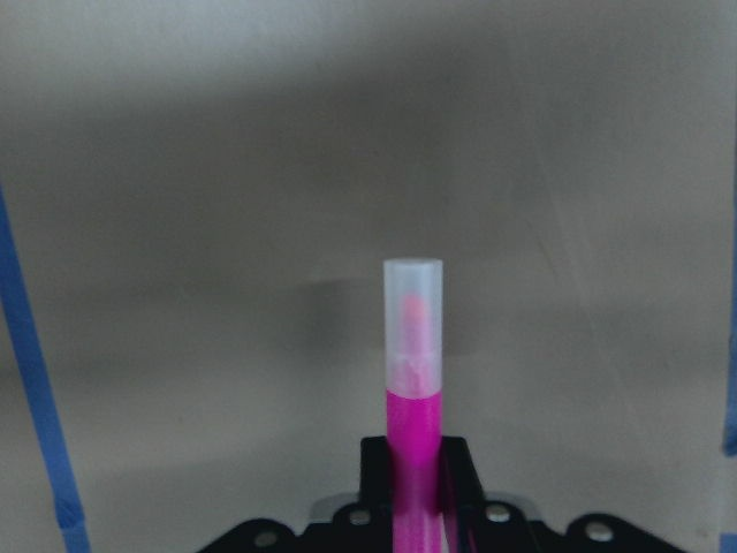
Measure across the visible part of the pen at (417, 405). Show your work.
Actual size ≈ 1.4 cm
Endpoints: (387, 405), (440, 405)
Size in the image = 440 - 387 = 53 px
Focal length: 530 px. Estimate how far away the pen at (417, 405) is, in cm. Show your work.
Distance from the camera = focal length × actual size / size in the image = 530 × 1.4 / 53 = 14.0 cm
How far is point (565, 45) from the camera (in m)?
0.156
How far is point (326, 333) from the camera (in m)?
0.180
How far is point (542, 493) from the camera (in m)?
0.187
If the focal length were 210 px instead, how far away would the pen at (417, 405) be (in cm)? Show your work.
Distance from the camera = focal length × actual size / size in the image = 210 × 1.4 / 53 = 5.5 cm
